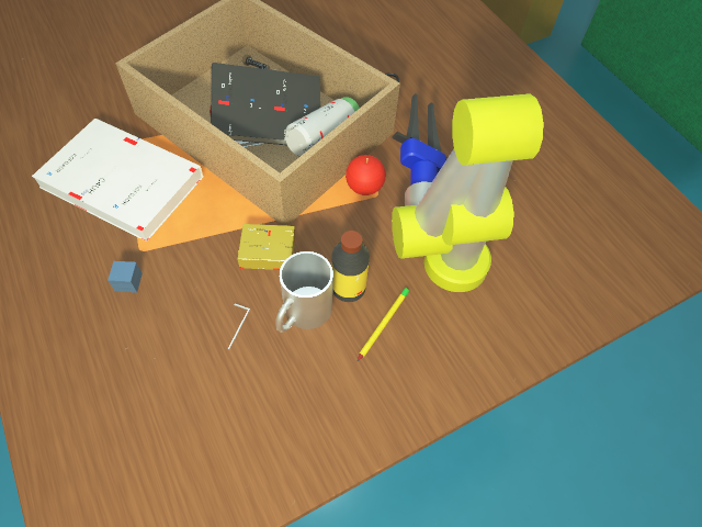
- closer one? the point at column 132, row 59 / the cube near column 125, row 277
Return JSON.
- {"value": "cube near column 125, row 277"}
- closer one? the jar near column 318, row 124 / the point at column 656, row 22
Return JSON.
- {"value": "jar near column 318, row 124"}
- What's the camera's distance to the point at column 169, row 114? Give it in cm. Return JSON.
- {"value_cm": 98.2}
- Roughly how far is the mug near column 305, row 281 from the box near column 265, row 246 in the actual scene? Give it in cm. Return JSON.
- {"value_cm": 8.9}
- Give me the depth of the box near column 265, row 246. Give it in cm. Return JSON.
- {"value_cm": 91.1}
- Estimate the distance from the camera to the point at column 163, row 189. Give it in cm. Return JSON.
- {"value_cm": 96.2}
